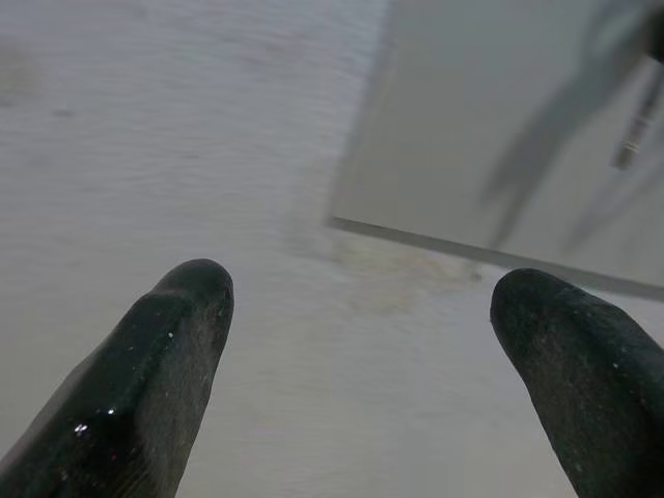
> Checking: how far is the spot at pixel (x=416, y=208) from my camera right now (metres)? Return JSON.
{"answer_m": 0.209}
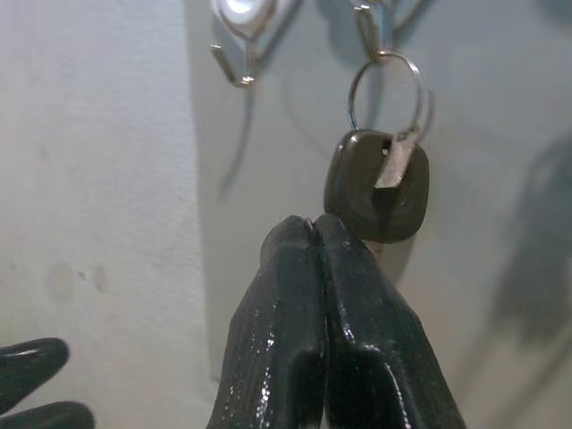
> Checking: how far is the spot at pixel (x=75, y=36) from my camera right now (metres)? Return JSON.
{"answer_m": 0.236}
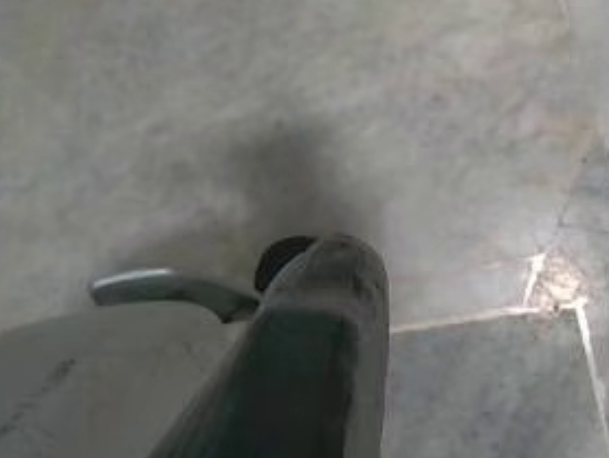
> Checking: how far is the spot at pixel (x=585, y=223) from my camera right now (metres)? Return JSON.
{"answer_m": 0.611}
